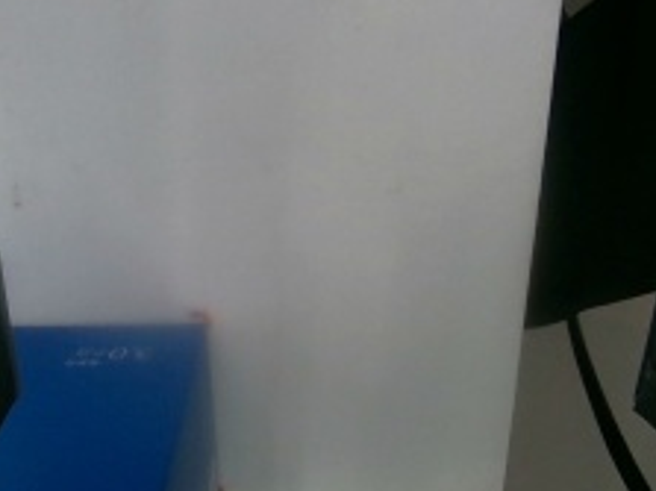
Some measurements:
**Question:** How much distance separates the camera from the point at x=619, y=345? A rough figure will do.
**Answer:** 1034 millimeters.

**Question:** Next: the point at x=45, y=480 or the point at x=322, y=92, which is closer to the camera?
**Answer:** The point at x=45, y=480.

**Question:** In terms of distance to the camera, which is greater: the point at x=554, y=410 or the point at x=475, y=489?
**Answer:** The point at x=554, y=410.

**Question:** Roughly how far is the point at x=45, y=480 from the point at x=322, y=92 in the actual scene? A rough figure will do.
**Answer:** 170 millimeters.

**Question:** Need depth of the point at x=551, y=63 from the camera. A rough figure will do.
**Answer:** 257 millimeters.

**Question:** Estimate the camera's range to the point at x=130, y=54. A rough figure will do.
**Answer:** 241 millimeters.

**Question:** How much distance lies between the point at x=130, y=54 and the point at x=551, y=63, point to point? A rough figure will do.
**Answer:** 163 millimeters.

